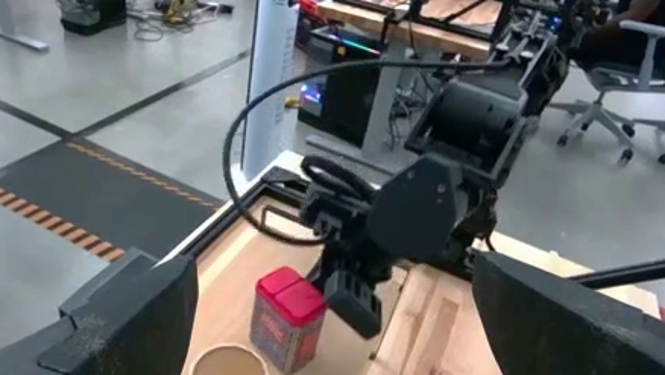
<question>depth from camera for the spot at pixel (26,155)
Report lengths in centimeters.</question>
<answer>~220cm</answer>
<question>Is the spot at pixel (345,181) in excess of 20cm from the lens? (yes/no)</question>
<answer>Yes</answer>
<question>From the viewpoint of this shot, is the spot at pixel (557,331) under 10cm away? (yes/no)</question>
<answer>Yes</answer>
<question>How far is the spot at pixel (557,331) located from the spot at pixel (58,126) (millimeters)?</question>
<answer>~2807mm</answer>
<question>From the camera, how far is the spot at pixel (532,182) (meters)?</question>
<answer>~2.82m</answer>
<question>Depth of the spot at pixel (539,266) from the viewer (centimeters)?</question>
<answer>~95cm</answer>
